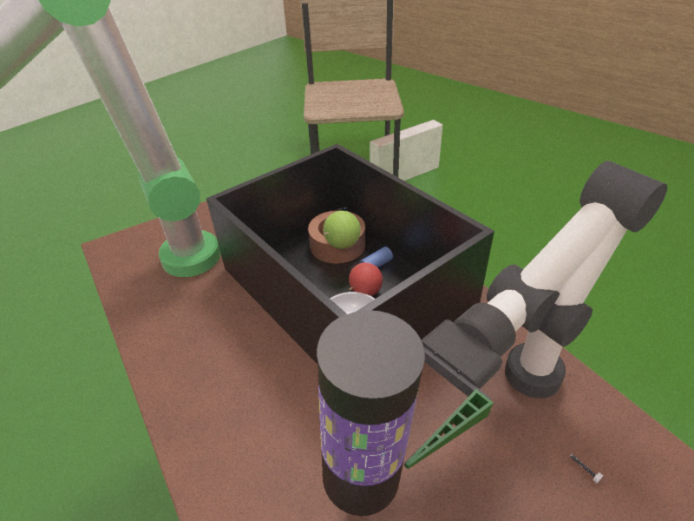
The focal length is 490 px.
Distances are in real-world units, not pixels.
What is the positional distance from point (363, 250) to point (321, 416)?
23.30 inches

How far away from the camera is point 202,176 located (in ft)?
8.75

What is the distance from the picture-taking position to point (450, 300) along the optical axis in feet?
2.61

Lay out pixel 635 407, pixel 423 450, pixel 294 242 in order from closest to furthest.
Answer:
pixel 423 450, pixel 635 407, pixel 294 242

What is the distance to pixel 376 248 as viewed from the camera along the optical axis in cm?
101.2

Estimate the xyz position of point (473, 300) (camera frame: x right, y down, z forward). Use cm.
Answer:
(22.0, 6.9, 85.3)

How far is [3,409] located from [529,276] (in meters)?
1.72

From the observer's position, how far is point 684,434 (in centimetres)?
144.5

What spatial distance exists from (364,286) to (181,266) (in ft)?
1.19

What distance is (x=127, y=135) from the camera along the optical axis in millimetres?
788

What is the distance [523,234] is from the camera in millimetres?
2189

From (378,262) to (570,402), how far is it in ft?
1.33

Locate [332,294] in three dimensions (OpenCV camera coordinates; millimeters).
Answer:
(-27, 64, 915)

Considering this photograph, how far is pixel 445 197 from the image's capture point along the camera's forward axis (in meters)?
2.43

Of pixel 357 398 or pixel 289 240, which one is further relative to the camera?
pixel 289 240

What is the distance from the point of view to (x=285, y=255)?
1006mm

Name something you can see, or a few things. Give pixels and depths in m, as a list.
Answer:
- cylinder (379, 257): 0.950 m
- bolt (588, 470): 0.642 m
- bottle (366, 406): 0.378 m
